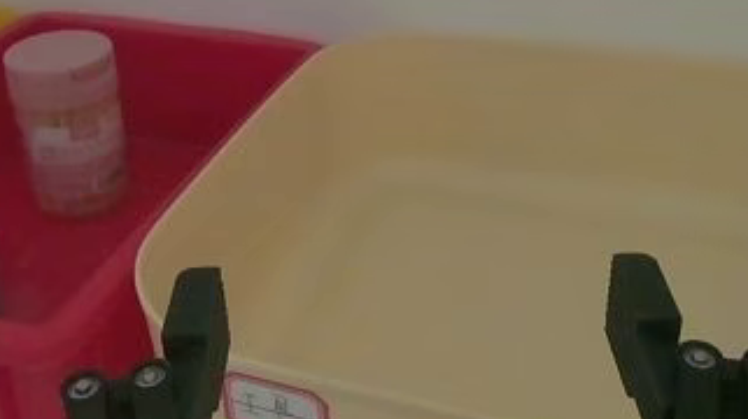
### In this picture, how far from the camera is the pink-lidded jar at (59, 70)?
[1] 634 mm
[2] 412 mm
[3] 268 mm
[2]

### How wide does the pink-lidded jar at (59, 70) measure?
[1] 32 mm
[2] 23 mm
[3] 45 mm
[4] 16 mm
[3]

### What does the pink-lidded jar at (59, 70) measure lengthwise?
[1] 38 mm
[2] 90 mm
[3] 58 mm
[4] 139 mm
[2]

